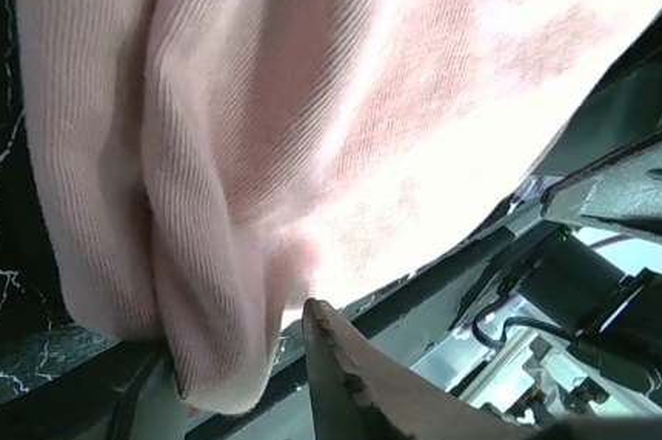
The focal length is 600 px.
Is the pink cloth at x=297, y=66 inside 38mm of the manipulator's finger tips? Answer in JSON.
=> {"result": false}
